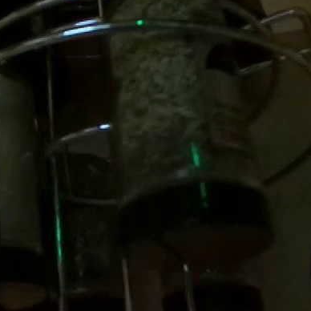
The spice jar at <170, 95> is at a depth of 19.8 centimeters.
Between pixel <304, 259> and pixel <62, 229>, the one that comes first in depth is pixel <62, 229>.
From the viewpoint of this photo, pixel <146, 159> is 19.2 centimeters away.
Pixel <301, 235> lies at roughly 35.5 centimeters from the camera.
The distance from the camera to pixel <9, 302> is 20.4 centimeters.
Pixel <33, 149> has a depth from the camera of 22.6 centimeters.
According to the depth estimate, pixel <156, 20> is 20.4 centimeters from the camera.
